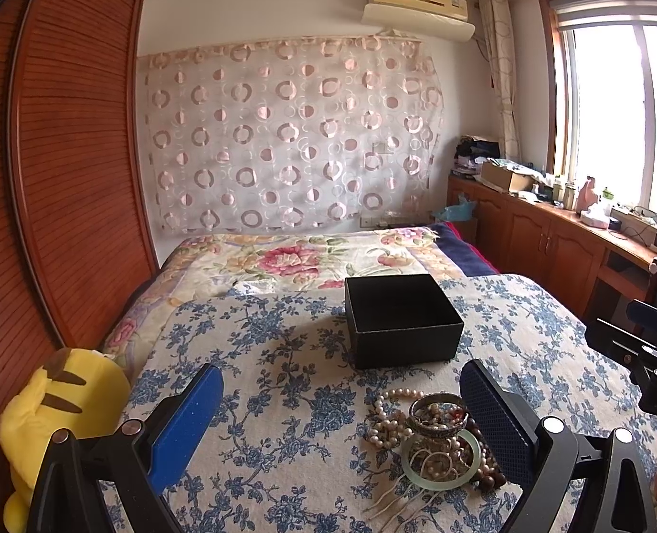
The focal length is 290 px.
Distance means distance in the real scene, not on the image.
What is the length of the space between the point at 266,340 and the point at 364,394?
0.509 feet

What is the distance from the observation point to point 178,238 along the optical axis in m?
2.13

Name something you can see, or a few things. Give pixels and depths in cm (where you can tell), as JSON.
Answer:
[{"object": "yellow plush toy", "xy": [63, 415]}, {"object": "silver bangle", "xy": [438, 417]}, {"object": "pale hair comb", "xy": [396, 502], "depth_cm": 17.8}, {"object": "pearl string", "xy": [387, 420]}, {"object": "wooden wardrobe", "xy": [56, 172]}, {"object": "pale green jade bangle", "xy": [440, 464]}]

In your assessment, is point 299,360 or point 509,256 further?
point 509,256

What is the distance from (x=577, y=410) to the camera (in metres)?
0.22

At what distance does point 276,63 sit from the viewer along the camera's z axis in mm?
1715

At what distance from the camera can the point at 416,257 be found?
1.30 meters

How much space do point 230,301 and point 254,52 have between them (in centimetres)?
202.9

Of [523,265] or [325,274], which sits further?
[523,265]

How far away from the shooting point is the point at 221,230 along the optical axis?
2177 millimetres

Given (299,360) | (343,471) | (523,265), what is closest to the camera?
(343,471)

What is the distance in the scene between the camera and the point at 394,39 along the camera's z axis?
1.70 m

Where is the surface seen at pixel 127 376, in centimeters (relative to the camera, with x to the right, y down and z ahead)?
(-50.4, 26.3, 56.6)

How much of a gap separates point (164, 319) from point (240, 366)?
0.59 meters

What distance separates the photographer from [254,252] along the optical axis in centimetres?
138.7

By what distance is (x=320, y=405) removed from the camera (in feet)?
0.93

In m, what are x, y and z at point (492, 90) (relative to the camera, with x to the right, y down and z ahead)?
(1.374, -1.538, 1.898)

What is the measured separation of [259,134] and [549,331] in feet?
6.79
